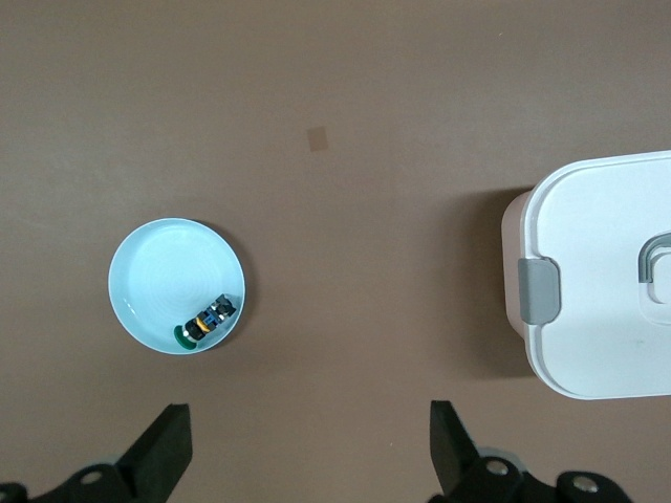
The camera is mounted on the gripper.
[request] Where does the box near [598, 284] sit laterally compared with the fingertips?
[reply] Right 0.26 m
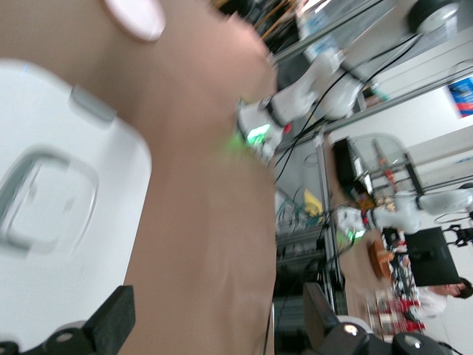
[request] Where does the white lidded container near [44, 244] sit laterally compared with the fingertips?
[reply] Left 0.21 m
